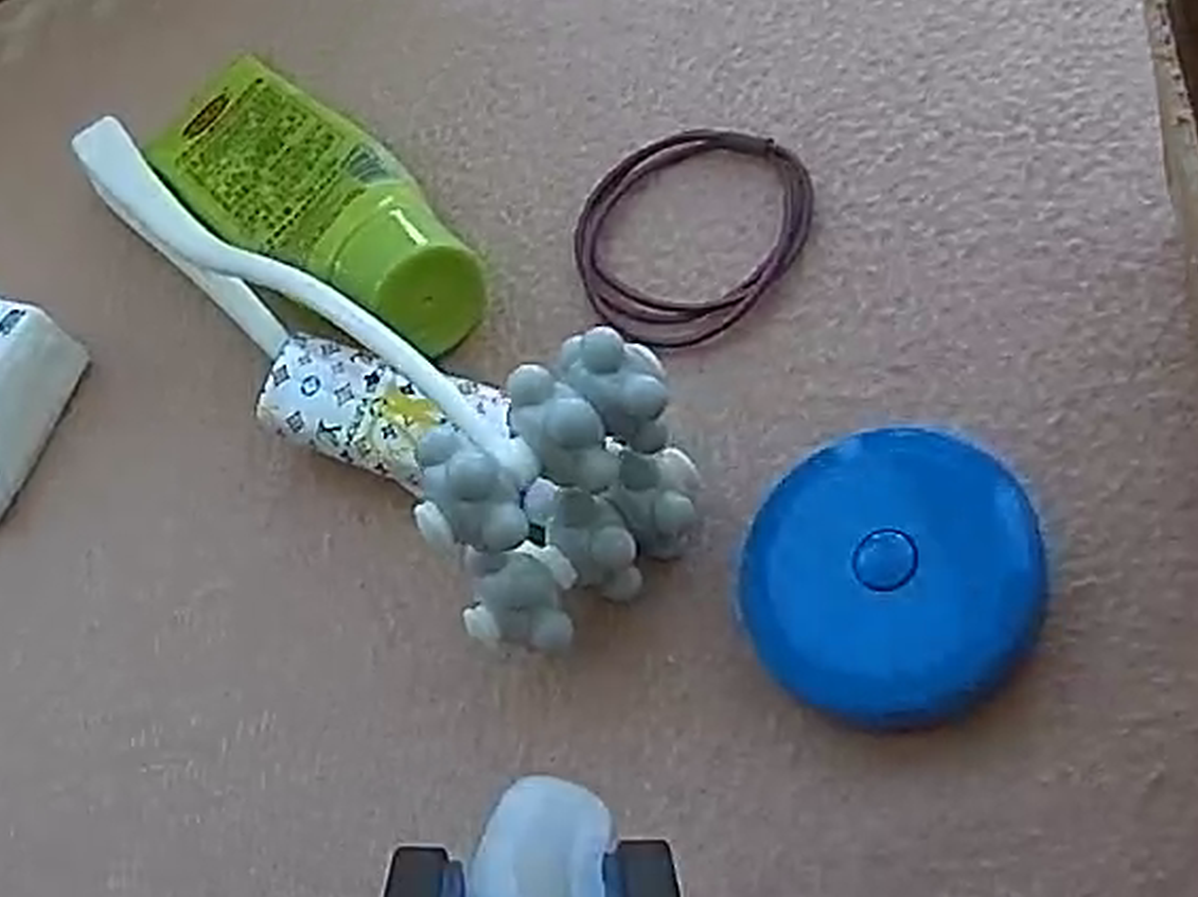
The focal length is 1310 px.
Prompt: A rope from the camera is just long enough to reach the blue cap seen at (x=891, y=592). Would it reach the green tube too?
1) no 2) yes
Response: 1)

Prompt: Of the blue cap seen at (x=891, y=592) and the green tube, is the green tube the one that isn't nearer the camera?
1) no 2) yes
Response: 2)

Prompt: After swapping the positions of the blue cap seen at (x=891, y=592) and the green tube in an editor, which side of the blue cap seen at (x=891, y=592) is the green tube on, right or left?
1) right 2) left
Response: 1)

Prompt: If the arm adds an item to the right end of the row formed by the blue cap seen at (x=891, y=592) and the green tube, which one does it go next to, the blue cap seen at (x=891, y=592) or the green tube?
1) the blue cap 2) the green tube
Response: 1)

